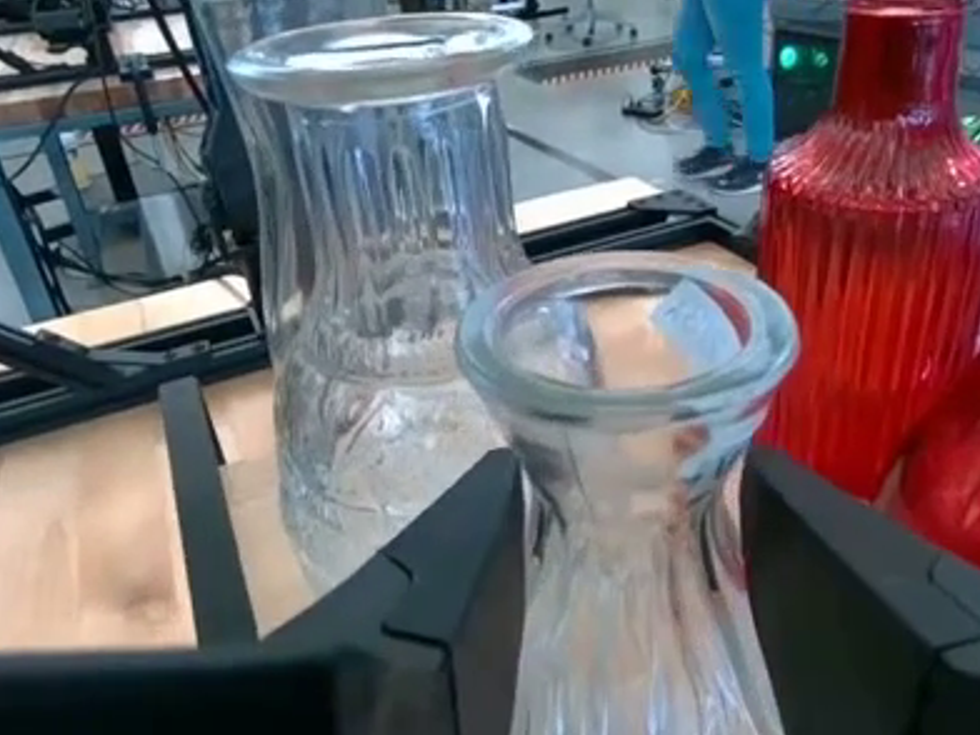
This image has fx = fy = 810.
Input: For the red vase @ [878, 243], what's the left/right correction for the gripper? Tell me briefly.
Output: About 6.6 cm right.
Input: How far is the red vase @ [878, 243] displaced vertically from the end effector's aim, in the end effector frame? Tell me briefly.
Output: Estimate: 1.3 cm up.
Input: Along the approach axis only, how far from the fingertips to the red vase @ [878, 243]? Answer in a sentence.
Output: It's 9.0 cm.
